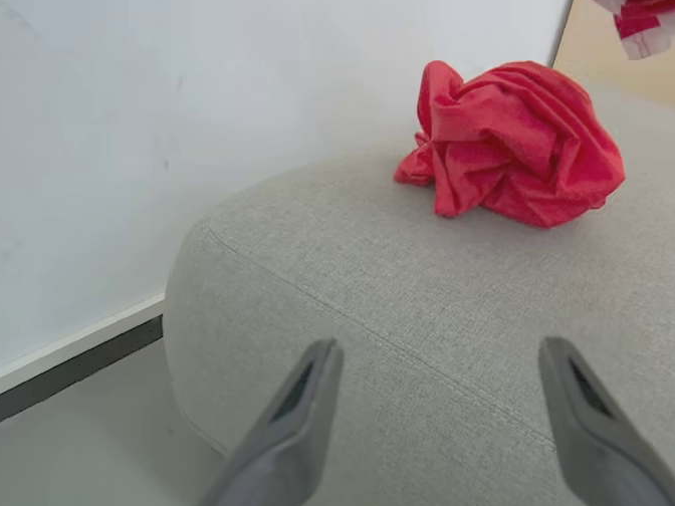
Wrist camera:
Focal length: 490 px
From the camera's point of view, is pixel (18, 43) or pixel (569, 118) farther away? Answer in a sentence. Answer: Of pixel (569, 118) and pixel (18, 43), the one sitting further away is pixel (18, 43).
How far is the crumpled red garment at (513, 143) from me, looking through this camera (centimetres)? Answer in a sentence. Answer: By my estimate, the crumpled red garment at (513, 143) is 36.8 cm from the camera.
Between pixel (574, 139) and pixel (158, 168), which is further from where the shot was taken? Answer in a sentence. Answer: Depth comparison of pixel (158, 168) and pixel (574, 139): the farther is pixel (158, 168).
Along the viewing direction, how far away is pixel (214, 25) (centimetres)? Answer in a sentence. Answer: Measured from the camera, pixel (214, 25) is 65.5 cm away.
Could you tell me how far apart pixel (158, 168) and the crumpled red garment at (513, 143) really are (centimetres)? Answer in a sentence. Answer: The straight-line distance between pixel (158, 168) and the crumpled red garment at (513, 143) is 46.8 cm.
Who's farther from the camera here, pixel (296, 173) or pixel (292, 110)? Answer in a sentence. Answer: As for pixel (296, 173) and pixel (292, 110), the farther away is pixel (292, 110).
